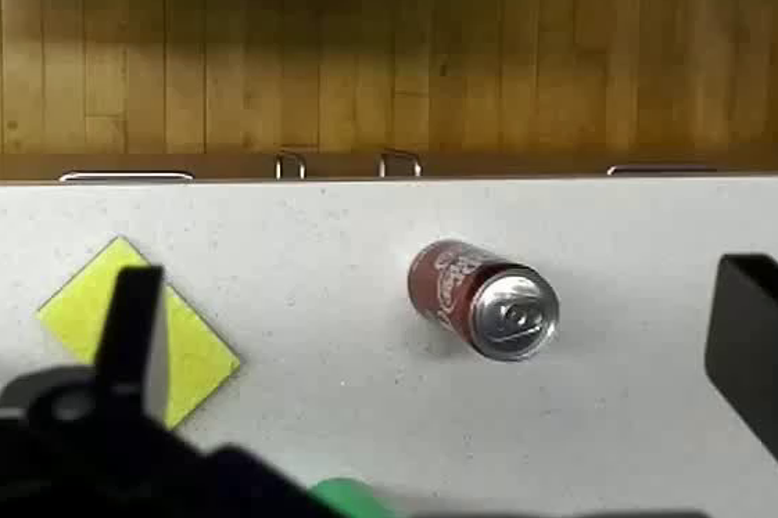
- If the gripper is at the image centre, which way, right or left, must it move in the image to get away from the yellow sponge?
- right
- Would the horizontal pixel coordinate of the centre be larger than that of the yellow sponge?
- yes
